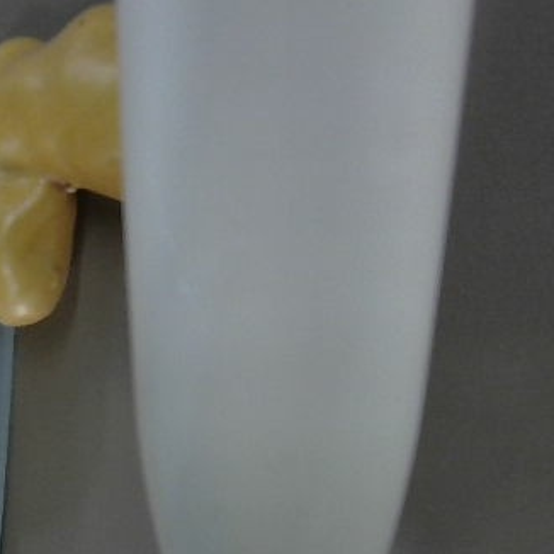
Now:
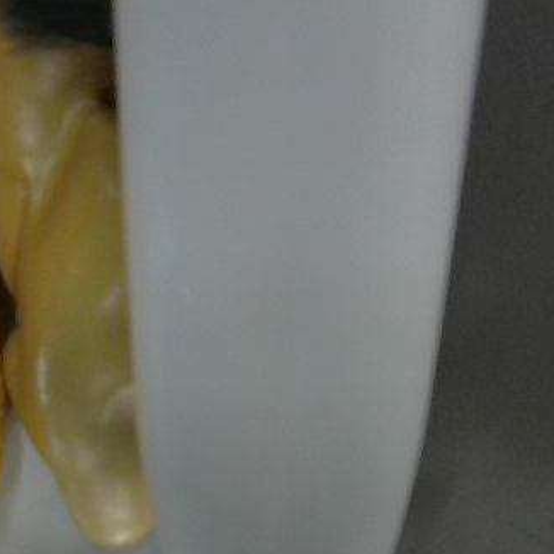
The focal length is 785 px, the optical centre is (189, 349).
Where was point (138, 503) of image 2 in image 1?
out of view
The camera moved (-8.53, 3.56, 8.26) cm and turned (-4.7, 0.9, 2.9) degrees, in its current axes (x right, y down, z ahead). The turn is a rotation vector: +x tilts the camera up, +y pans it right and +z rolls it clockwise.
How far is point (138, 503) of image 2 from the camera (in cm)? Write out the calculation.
Same point in image 1: out of view, so can't triangulate
Estimated depth: about 13.7 cm
